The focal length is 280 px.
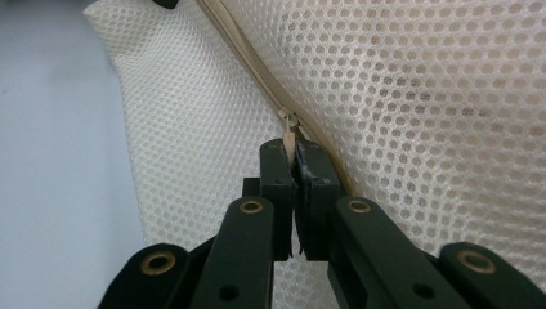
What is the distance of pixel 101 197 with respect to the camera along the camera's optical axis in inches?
5.72

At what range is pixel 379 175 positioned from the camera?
86 millimetres

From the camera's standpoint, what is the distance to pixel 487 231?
75 millimetres

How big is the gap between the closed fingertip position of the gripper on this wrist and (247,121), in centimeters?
3.3

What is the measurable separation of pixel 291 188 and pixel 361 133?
31 mm

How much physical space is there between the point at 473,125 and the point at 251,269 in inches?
2.71

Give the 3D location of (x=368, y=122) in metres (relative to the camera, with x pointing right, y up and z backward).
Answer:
(0.030, 0.010, -0.086)

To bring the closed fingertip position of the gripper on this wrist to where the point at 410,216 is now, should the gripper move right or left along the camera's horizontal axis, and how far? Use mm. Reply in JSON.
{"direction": "right", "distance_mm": 32}

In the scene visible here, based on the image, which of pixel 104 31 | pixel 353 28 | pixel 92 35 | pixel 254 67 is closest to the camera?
pixel 353 28

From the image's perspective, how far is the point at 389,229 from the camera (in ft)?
0.20

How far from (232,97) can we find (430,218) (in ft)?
0.33

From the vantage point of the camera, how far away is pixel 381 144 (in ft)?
0.28

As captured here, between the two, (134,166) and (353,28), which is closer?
(353,28)

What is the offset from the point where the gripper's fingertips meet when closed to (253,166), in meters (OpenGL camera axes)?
(-0.017, 0.001, -0.006)

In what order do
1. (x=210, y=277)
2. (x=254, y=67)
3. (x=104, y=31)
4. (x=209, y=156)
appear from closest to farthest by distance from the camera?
(x=210, y=277)
(x=254, y=67)
(x=209, y=156)
(x=104, y=31)

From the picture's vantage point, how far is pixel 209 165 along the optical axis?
5.20 inches

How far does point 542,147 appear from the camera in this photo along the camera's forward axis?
0.222 feet

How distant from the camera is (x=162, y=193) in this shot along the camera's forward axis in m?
0.14

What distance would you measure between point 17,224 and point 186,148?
9.6 centimetres

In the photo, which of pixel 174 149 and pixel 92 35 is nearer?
pixel 174 149

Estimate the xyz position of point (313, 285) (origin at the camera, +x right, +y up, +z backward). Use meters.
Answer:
(0.014, -0.045, -0.095)

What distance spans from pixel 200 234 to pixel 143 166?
0.186 feet

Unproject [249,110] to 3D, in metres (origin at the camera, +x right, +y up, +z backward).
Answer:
(-0.011, 0.020, -0.128)

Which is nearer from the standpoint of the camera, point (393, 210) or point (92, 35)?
point (393, 210)

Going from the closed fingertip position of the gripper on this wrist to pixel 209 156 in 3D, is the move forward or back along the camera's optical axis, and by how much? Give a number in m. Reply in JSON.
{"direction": "forward", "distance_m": 0.022}

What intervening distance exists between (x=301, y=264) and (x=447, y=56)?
0.08 meters

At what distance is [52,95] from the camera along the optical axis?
18.5 cm
